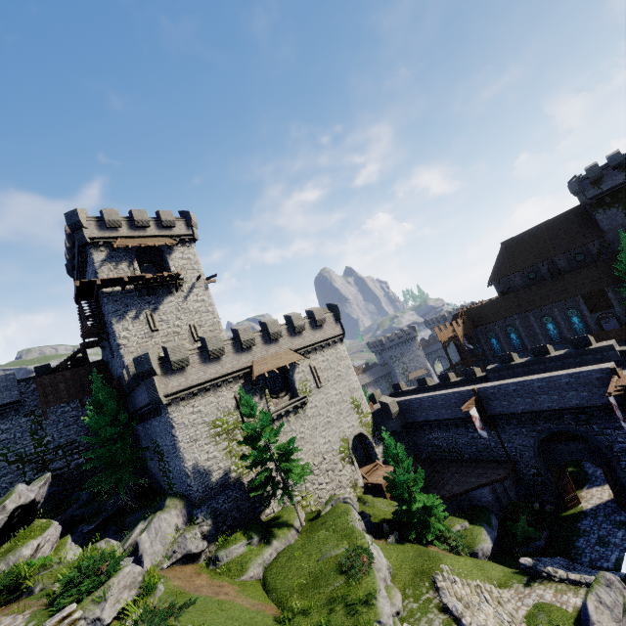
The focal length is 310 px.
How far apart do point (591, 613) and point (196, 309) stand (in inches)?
1333

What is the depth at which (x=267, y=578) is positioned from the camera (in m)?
18.1

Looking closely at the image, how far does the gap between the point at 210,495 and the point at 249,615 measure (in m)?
9.17

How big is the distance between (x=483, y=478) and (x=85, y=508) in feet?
110

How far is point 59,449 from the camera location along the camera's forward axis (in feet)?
93.8

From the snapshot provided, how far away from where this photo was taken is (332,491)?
91.1 feet

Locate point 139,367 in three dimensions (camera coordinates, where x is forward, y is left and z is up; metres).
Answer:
(22.62, 12.55, -3.92)

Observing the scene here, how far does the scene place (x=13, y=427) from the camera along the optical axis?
27344mm

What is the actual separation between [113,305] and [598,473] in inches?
1821

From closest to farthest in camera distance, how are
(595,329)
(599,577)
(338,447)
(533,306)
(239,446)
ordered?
(599,577), (239,446), (338,447), (595,329), (533,306)

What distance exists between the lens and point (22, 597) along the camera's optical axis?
1340cm

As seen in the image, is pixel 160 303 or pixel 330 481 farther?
pixel 160 303

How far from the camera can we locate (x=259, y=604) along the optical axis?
16.2 metres

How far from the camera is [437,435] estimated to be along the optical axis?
1312 inches

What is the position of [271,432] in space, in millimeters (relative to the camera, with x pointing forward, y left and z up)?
(22031, 2926, -8434)

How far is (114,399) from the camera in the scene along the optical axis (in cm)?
2766

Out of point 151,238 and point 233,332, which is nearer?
point 233,332

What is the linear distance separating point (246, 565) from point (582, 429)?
25915 mm

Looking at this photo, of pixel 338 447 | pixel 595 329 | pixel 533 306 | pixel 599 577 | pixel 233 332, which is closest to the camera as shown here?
pixel 599 577

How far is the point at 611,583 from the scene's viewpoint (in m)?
15.5

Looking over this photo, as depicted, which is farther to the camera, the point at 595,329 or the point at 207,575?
the point at 595,329

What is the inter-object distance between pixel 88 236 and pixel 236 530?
1084 inches

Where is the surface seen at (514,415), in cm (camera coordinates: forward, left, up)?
(2694, -1738, -880)
